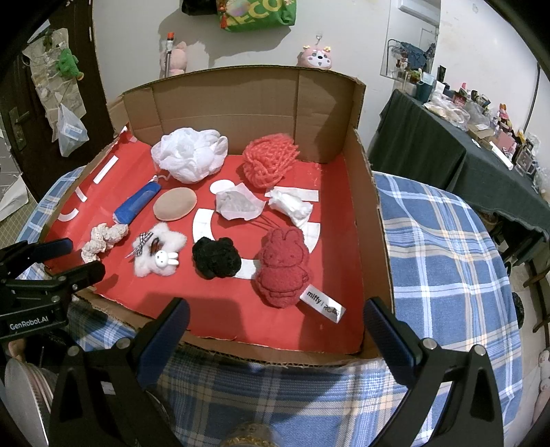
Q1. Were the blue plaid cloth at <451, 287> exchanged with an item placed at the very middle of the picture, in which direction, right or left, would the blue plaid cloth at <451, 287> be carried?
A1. left

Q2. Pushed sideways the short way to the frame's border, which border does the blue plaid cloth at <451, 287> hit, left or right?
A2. right

